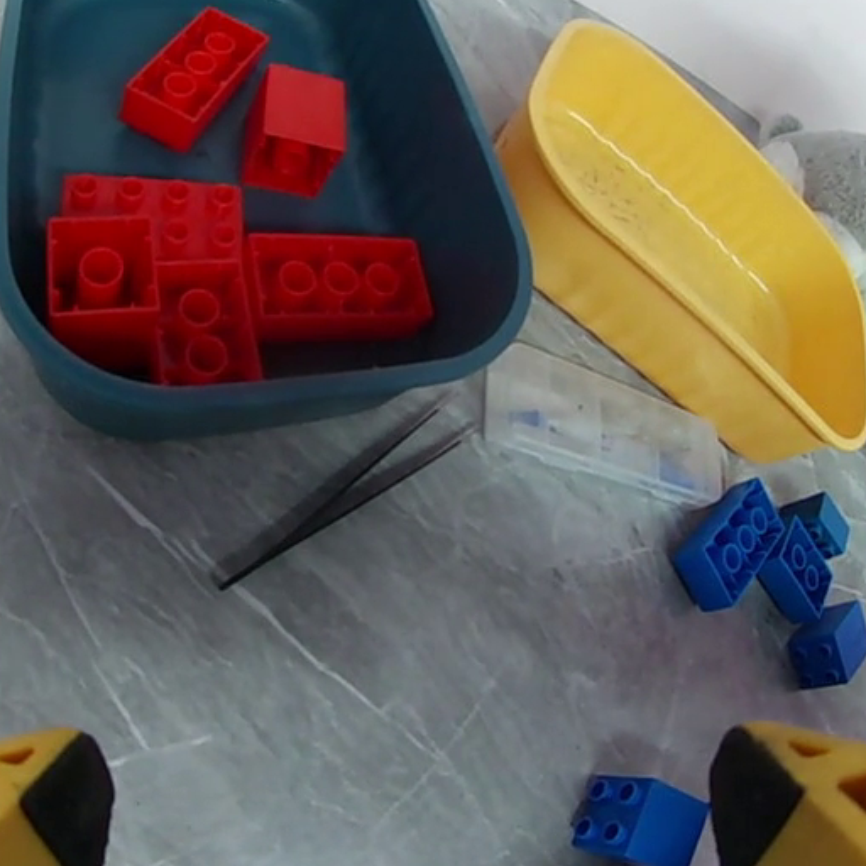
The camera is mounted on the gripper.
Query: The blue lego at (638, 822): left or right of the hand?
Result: Right.
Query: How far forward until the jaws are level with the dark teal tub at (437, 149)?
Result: ~8.3 in.
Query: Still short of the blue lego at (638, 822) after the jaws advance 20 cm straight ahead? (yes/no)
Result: No.
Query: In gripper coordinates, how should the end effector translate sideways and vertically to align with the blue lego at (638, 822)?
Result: Right: 3.0 in / down: 5.5 in.
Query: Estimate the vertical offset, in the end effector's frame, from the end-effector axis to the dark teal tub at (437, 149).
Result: Up: 2.4 in.
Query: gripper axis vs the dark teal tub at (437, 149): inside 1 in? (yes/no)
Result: No.
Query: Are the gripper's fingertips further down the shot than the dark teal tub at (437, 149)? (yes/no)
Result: Yes.
